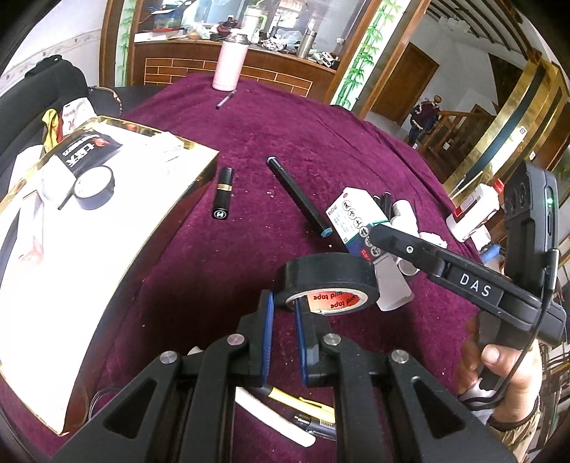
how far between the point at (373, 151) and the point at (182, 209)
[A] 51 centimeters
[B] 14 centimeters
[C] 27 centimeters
[A] 51 centimeters
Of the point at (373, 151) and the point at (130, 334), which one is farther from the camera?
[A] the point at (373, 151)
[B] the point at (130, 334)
[A] the point at (373, 151)
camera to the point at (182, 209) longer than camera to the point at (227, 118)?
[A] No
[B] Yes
[A] No
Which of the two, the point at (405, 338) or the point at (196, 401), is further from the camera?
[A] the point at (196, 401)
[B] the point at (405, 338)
[B] the point at (405, 338)
